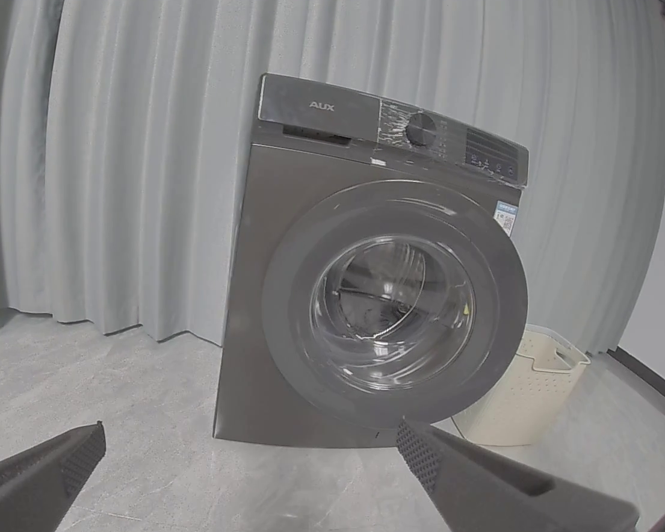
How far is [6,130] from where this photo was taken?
60.1 centimetres

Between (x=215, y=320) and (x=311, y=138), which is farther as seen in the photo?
(x=215, y=320)

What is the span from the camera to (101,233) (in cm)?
83.2

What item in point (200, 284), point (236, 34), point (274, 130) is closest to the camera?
point (274, 130)

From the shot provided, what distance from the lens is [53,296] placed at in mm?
843

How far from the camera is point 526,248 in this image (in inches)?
55.53

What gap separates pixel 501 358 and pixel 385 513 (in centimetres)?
45.7

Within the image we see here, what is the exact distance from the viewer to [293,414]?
713mm

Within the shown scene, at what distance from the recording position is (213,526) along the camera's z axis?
490 millimetres

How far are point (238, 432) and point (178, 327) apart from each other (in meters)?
0.53

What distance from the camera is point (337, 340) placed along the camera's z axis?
66.4 cm

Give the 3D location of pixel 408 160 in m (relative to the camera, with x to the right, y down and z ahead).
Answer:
(0.146, -0.191, 0.574)

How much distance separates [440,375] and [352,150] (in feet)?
1.45

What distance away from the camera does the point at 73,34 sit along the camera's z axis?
0.62 m

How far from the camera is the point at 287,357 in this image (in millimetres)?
599

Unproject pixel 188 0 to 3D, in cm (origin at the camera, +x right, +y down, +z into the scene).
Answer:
(-37.9, -82.0, 70.1)

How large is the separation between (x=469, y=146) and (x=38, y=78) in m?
1.22

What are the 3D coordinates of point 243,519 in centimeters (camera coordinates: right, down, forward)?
(-15.5, 54.0, 53.0)

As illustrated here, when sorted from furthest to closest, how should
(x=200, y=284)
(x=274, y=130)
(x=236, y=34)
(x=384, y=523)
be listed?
(x=200, y=284)
(x=236, y=34)
(x=384, y=523)
(x=274, y=130)

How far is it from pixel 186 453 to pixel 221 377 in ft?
0.79

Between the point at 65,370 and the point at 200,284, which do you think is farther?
the point at 200,284

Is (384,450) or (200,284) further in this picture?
(200,284)

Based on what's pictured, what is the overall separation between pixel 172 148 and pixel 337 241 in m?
0.66
